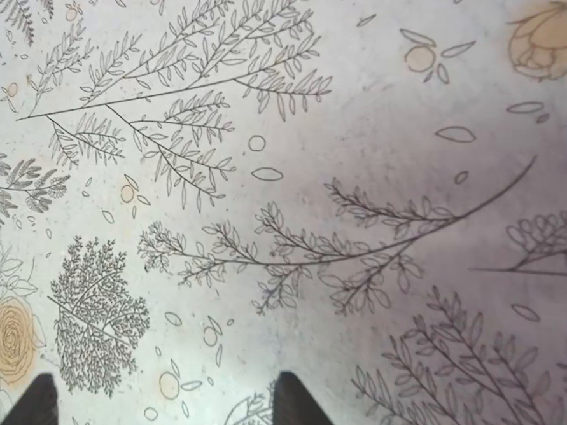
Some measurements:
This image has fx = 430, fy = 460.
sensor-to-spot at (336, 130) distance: 14.7 cm
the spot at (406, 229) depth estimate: 13.9 cm
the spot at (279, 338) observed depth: 15.1 cm
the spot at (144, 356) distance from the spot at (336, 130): 10.8 cm
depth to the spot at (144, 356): 16.9 cm
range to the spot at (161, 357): 16.6 cm
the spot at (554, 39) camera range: 12.9 cm
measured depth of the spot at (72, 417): 18.0 cm
